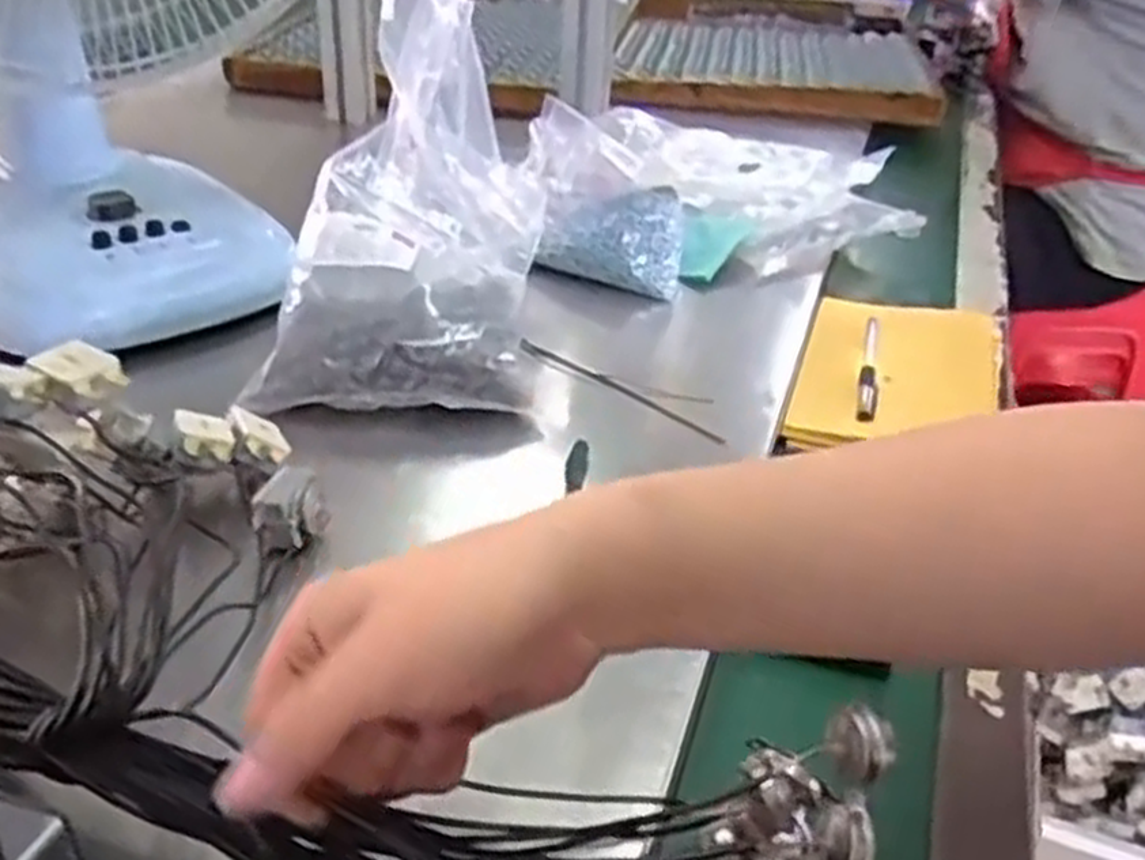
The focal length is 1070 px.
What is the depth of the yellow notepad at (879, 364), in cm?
72.6
